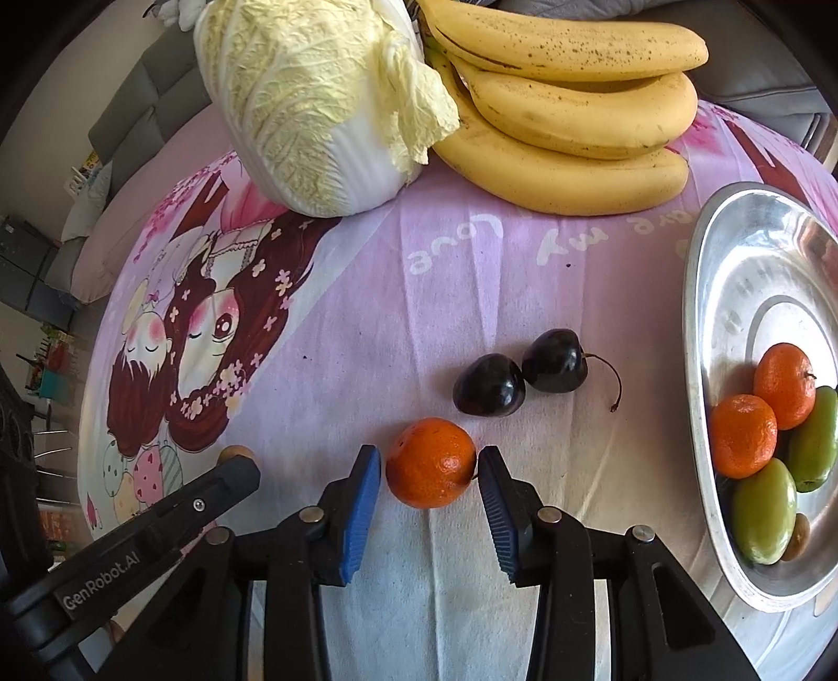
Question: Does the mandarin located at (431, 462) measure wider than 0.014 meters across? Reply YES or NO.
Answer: YES

